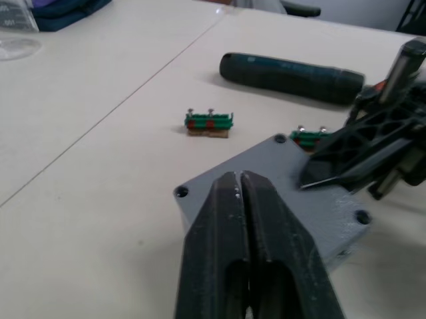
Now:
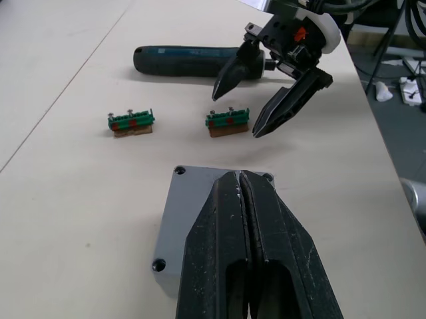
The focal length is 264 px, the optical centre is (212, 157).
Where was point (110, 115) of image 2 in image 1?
[190, 111]
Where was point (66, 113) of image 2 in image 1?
[145, 104]
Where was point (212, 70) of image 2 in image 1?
[301, 86]
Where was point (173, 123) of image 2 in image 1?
[251, 133]
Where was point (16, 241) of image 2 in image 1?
[69, 217]
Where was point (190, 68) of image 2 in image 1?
[278, 82]
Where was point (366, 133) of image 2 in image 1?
out of view
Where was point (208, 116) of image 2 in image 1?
[294, 132]
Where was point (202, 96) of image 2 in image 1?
[287, 112]
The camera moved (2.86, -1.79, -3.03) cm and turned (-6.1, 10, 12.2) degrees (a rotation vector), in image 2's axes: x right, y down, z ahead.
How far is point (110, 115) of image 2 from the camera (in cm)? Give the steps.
Match in image 1: (190, 111)
Lens distortion: small
Corrected for the turn = (190, 111) rotated by (6.1, -10, -12.2) degrees = (129, 91)
Disparity in y = 91 - 115 = -24 px
Pixels from centre = 91 - 157 = -66 px
Depth = (focal length * move down - pixels from centre * move ahead) / disparity = (264 * (-1.79) - (-66) * (-3.03)) / (-24) = (-472.56 - 199.98) / (-24) = -672.54 / (-24) = 28.0 cm
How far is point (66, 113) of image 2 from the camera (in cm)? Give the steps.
Match in image 1: (145, 104)
Lens distortion: small
Corrected for the turn = (145, 104) rotated by (6.1, -10, -12.2) degrees = (77, 92)
Disparity in y = 92 - 113 = -21 px
Pixels from centre = 92 - 157 = -65 px
Depth = (focal length * move down - pixels from centre * move ahead) / disparity = (264 * (-1.79) - (-65) * (-3.03)) / (-21) = (-472.56 - 196.95) / (-21) = -669.51 / (-21) = 31.9 cm
